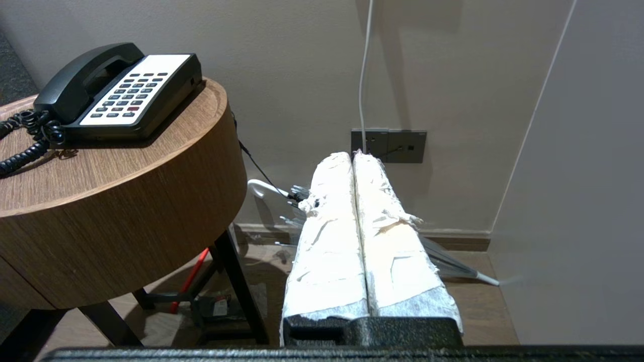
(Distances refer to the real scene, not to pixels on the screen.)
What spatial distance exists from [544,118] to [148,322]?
1.078m

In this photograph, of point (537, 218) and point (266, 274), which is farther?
point (266, 274)

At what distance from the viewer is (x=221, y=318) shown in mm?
845

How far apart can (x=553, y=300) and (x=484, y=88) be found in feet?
1.450

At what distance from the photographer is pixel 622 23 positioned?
0.454 metres

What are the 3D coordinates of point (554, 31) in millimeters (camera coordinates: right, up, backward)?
(427, 280, -595)

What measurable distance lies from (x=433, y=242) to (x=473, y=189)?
0.179m

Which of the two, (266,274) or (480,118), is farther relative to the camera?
(266,274)

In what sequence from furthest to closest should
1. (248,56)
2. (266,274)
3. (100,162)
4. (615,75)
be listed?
(266,274), (248,56), (615,75), (100,162)

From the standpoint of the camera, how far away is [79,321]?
2.870ft

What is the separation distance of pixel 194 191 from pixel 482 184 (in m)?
0.717

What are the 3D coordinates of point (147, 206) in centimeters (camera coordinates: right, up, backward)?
(-20.0, -2.7, -36.6)

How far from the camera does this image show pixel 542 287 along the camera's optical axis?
65.7cm

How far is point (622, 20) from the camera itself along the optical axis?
1.490 feet

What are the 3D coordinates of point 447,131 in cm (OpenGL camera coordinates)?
(28.5, 11.7, -74.9)

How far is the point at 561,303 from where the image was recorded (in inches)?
23.20

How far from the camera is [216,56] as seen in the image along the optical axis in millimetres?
681

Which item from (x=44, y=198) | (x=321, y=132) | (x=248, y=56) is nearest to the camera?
(x=44, y=198)

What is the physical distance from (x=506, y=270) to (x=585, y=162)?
0.404 meters

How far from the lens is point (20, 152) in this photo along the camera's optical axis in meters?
0.412

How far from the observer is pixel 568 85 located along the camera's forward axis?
0.576 meters

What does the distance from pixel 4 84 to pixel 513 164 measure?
1151 millimetres

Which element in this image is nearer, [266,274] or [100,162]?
[100,162]
